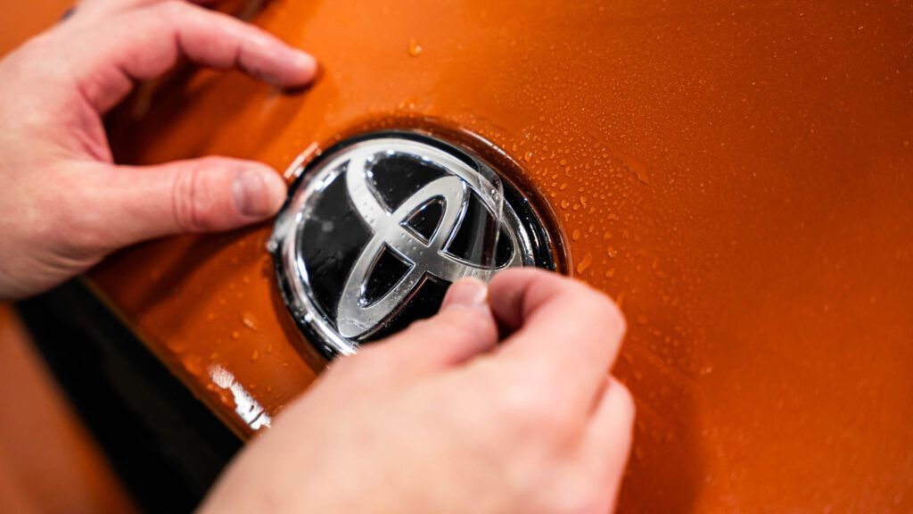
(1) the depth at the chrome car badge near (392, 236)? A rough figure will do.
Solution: 9 in
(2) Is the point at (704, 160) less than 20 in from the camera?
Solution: yes
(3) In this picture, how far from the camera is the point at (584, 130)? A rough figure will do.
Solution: 9 in
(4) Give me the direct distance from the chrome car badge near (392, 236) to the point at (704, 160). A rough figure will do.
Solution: 4 in
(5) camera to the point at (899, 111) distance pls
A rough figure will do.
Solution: 8 in
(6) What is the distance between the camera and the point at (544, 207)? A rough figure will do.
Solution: 9 in
